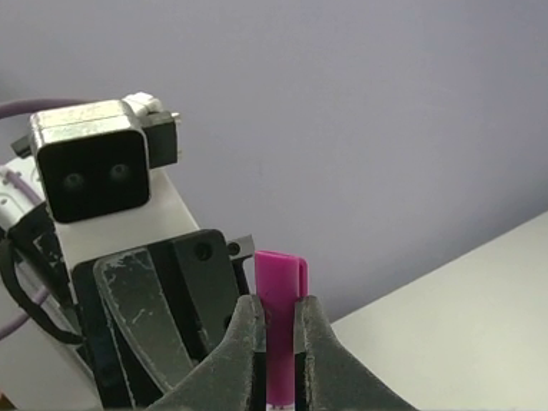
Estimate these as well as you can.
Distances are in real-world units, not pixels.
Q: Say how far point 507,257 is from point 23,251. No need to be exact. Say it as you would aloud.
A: fifty-six centimetres
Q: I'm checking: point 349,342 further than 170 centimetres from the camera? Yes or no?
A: no
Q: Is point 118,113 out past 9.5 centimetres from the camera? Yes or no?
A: yes
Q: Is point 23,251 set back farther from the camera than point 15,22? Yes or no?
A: no
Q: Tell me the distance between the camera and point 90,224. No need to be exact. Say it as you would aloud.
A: twenty-three centimetres
